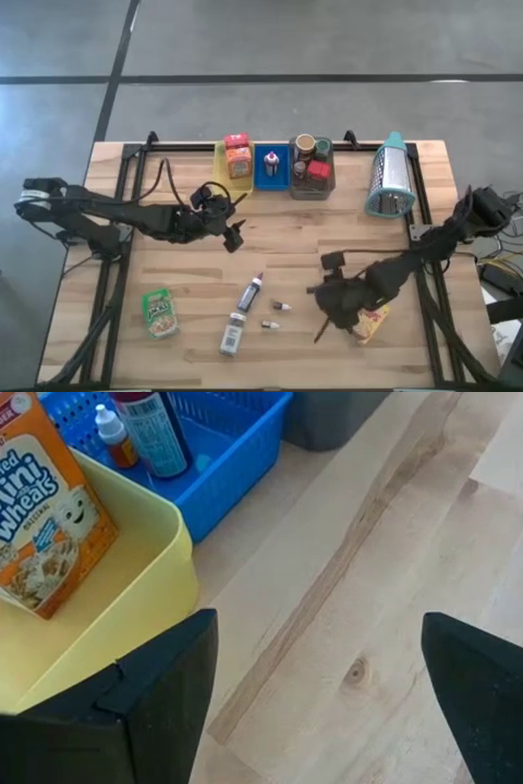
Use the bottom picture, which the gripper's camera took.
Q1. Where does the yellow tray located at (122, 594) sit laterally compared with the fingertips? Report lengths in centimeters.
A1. Left by 7.9 cm

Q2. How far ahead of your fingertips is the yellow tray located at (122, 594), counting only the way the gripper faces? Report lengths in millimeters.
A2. 68 mm

